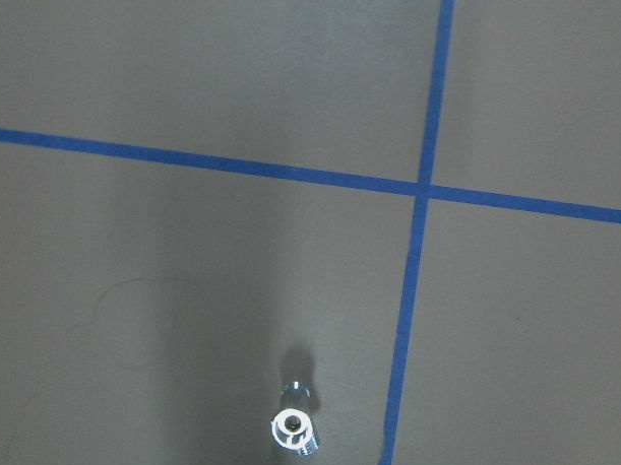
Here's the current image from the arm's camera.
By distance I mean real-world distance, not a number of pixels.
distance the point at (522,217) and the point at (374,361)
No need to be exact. 15 centimeters
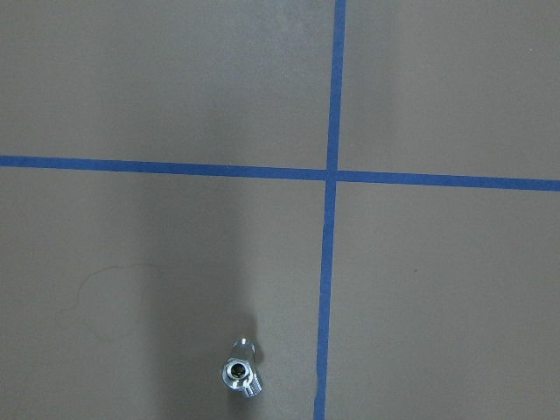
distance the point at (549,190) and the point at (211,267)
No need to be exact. 32 centimeters
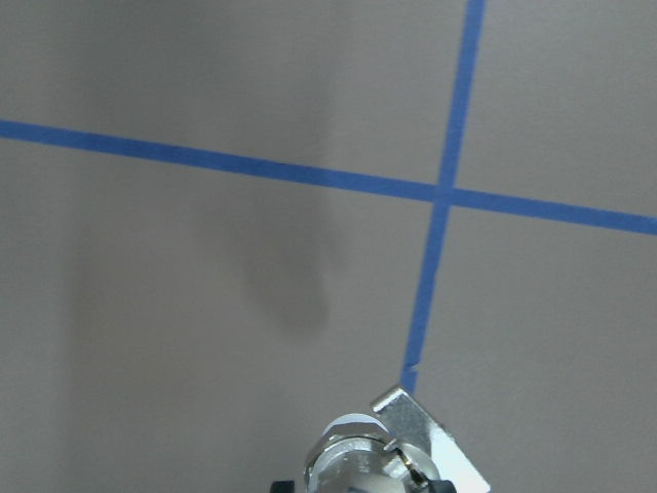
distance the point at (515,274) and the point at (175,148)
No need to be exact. 21 centimeters
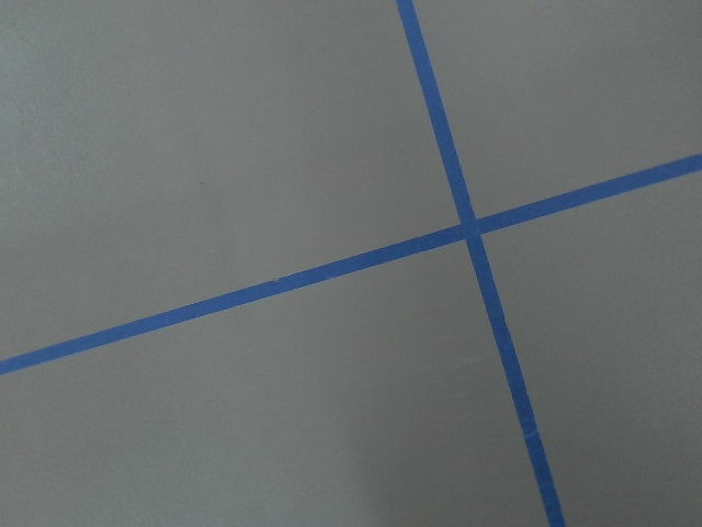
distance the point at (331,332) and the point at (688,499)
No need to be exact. 25 centimeters
